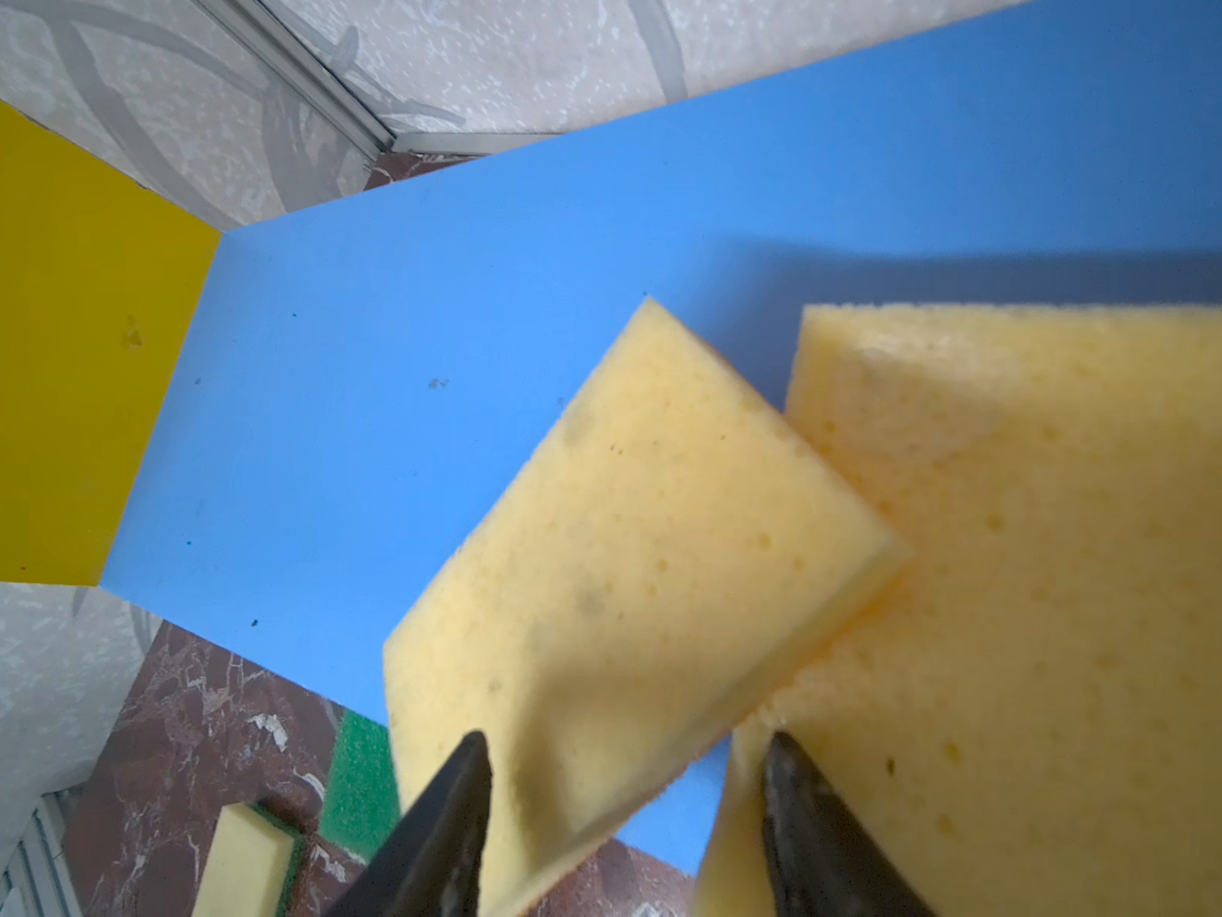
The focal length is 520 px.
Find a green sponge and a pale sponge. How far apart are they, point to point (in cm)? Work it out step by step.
Green sponge: at (362, 804), depth ≈ 31.8 cm
Pale sponge: at (677, 549), depth ≈ 9.5 cm
Gap across the image ≈ 24.9 cm
Depth gap = 31.8 - 9.5 = 22.3 cm
Total distance = √(gap across the image² + depth gap²) = √(24.9² + 22.3²) = 33.4 cm
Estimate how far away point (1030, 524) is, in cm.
8.3
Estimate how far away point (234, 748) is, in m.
0.41
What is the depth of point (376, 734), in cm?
32.6
